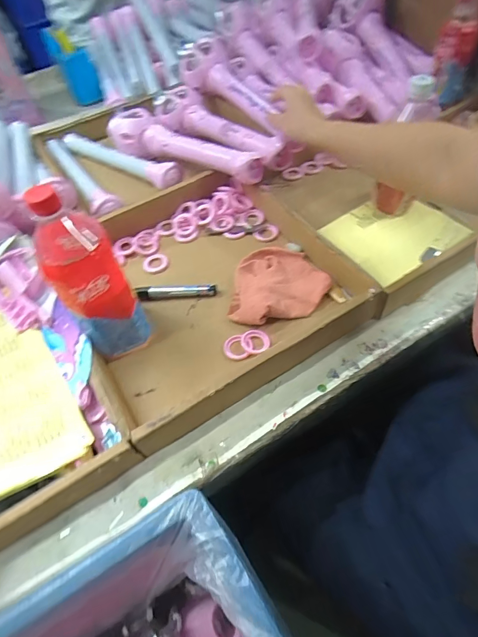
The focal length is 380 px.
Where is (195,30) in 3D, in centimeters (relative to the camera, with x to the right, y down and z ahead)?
(-11.1, -75.3, 105.5)

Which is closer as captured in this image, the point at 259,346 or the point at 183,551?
the point at 183,551

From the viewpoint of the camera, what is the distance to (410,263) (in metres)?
0.589

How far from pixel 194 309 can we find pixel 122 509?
271mm

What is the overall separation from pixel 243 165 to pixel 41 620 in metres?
0.604

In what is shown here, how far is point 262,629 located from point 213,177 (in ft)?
2.034

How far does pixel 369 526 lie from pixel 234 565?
16.3 cm

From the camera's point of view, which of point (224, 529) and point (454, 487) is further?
point (224, 529)

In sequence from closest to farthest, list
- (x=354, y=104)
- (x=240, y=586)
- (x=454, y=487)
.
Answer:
1. (x=454, y=487)
2. (x=240, y=586)
3. (x=354, y=104)

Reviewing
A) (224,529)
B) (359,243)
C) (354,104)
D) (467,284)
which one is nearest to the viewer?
(224,529)

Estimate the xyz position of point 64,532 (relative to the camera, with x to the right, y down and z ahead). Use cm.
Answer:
(-18.0, 22.3, 38.8)

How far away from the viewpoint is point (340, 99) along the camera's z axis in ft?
2.360

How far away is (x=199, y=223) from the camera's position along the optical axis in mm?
657

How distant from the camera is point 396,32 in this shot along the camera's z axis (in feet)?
2.686

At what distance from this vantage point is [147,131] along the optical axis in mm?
739

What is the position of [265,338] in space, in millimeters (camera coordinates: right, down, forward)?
(37, 29, 506)

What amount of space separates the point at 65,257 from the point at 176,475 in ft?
0.951

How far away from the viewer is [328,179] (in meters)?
0.705

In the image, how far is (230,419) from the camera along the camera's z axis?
0.446 metres

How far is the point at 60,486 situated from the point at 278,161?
554 millimetres

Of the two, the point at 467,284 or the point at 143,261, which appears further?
the point at 143,261

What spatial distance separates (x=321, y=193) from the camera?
682mm

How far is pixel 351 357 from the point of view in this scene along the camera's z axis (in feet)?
1.574
